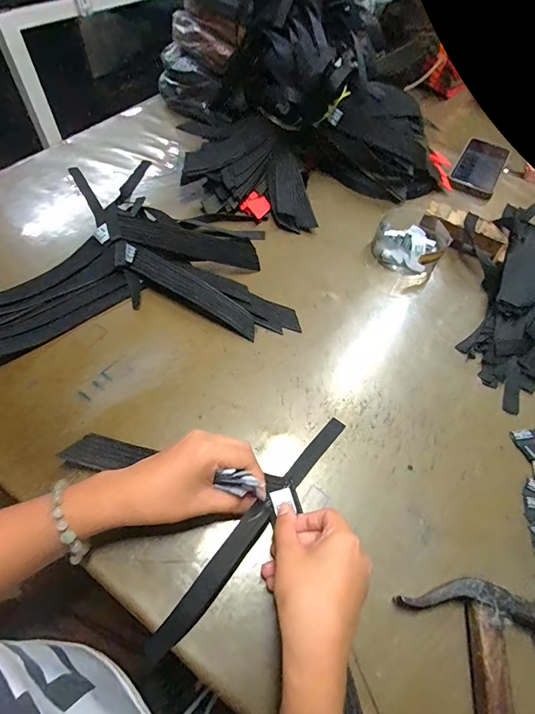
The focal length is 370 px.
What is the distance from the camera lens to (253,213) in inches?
22.04

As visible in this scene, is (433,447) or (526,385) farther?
(526,385)

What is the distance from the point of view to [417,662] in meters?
0.29

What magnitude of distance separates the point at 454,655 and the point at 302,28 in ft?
2.27

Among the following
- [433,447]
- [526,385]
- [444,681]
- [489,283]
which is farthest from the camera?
[489,283]

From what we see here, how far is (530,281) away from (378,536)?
0.36 m

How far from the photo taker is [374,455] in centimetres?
37.8

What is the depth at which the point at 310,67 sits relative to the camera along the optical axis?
1.633 ft

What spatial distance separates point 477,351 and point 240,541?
354 mm

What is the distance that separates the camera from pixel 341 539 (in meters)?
0.28

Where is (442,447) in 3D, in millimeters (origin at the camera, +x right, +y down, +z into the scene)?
(183, 95, 386)

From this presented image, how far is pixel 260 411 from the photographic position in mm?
389

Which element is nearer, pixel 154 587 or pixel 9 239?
pixel 154 587

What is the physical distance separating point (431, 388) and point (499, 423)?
78mm

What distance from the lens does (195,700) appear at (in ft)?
1.29

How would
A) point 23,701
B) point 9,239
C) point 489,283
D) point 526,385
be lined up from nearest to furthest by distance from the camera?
point 23,701
point 526,385
point 489,283
point 9,239

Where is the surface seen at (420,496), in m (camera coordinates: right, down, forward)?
(0.148, 0.135, 0.359)

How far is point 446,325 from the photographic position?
475mm

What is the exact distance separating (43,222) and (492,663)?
79.7cm

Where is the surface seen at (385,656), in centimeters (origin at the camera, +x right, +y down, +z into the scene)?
(9.2, 23.4, 28.9)

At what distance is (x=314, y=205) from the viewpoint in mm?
573

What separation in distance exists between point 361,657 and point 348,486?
13.1 cm
